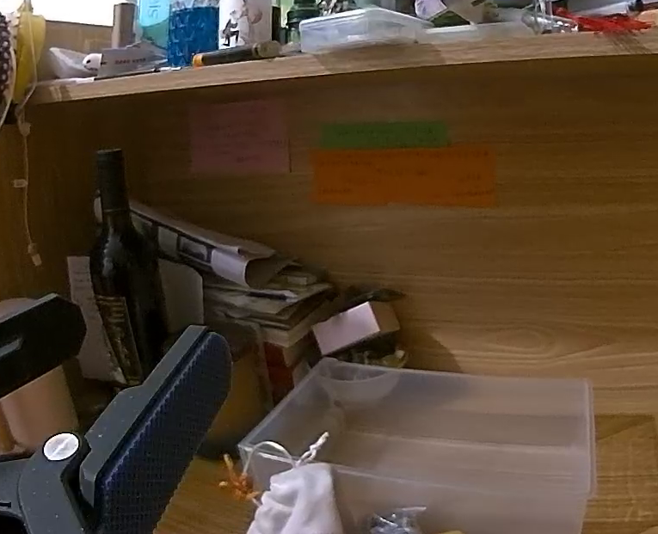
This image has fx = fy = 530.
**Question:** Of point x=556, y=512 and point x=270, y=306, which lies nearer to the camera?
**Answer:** Point x=556, y=512

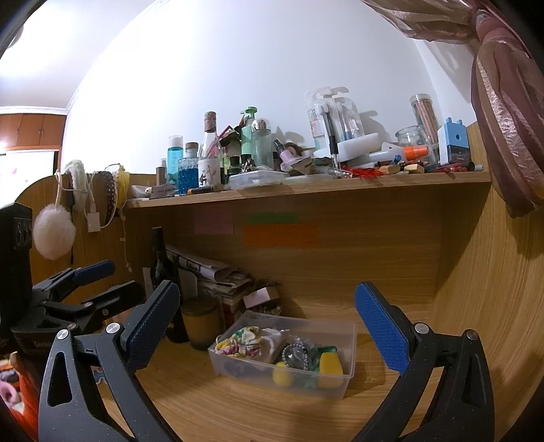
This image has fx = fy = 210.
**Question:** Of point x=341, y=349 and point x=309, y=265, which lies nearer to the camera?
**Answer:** Point x=341, y=349

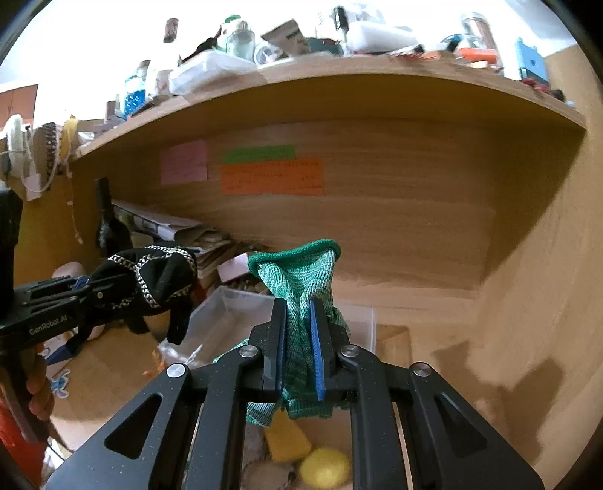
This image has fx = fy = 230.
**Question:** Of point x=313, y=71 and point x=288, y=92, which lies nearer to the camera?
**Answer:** Point x=313, y=71

